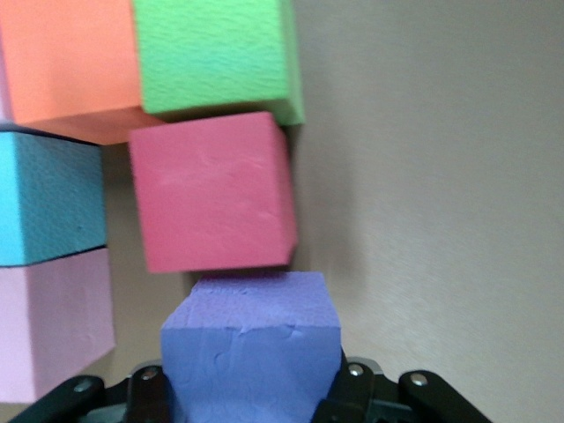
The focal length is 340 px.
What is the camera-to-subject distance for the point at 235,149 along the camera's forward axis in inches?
5.14

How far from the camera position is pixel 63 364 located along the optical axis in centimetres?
16.9

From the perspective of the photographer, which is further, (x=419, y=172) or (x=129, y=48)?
(x=419, y=172)

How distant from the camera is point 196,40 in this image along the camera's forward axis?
0.425 feet

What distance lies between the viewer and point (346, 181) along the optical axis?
18.7cm

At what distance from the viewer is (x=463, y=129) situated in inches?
7.03

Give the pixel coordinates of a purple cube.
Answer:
[252, 352]

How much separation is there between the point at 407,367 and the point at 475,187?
0.348ft

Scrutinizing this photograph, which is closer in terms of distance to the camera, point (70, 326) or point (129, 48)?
point (129, 48)

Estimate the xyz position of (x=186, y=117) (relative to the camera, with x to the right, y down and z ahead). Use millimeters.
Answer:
(-40, -39, 140)

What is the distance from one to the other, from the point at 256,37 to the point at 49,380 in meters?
0.18

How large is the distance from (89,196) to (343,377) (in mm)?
165

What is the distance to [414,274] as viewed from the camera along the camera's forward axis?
0.19m

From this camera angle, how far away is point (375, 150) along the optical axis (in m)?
0.18

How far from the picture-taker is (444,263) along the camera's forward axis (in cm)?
18.4

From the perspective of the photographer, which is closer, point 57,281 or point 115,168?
point 57,281

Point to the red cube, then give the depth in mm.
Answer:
(211, 189), 133 mm

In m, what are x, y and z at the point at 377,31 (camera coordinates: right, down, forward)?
(0.050, -0.097, 0.180)

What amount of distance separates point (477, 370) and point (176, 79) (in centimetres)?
21.0
